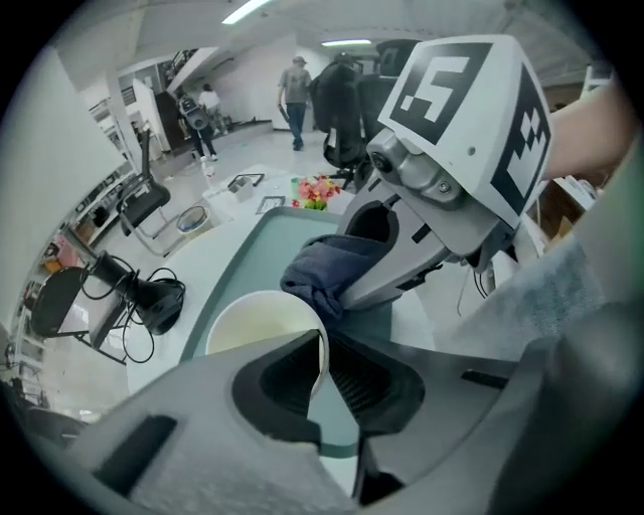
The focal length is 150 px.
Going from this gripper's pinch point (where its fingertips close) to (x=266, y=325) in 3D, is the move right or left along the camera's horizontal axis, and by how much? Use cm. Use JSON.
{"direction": "left", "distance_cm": 5.7}

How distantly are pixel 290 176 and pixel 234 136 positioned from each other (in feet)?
12.177

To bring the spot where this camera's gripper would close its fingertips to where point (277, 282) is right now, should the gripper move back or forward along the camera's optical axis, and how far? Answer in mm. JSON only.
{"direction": "forward", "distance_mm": 104}

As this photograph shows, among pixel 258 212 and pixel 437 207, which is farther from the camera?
pixel 258 212

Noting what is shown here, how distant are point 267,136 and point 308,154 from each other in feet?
6.506

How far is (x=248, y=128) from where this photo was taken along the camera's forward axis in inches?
115.72

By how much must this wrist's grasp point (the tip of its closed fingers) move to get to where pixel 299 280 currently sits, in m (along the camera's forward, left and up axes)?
(0.007, 0.026, 0.035)

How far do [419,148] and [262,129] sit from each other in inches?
192.28

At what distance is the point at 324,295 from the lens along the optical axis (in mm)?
118

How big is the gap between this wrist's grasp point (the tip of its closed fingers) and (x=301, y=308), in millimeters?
28

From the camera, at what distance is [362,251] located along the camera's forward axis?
0.126 metres

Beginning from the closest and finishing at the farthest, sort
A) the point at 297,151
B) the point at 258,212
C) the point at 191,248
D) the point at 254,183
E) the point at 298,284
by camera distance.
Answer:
the point at 298,284, the point at 191,248, the point at 258,212, the point at 254,183, the point at 297,151

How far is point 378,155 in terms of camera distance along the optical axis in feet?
0.275

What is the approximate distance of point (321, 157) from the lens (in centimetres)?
225.8

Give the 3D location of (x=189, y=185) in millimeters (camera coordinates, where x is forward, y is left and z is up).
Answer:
(1784, 2043, 1100)

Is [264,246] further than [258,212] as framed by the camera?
No

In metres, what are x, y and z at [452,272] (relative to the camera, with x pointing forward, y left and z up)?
(1.064, -1.115, -0.133)

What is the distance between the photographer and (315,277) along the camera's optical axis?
117 mm

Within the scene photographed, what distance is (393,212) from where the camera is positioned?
9.7cm

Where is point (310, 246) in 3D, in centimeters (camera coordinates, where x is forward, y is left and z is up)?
(13.3, 1.0, 0.8)

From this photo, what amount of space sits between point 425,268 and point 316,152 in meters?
2.998

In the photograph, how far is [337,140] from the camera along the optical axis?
109.1 cm

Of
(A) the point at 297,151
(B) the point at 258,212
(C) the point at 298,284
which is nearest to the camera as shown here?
(C) the point at 298,284

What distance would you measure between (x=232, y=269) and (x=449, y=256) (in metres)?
0.257

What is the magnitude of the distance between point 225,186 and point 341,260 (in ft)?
3.295

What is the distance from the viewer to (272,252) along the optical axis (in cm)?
24.5

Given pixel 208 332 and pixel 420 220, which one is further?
pixel 208 332
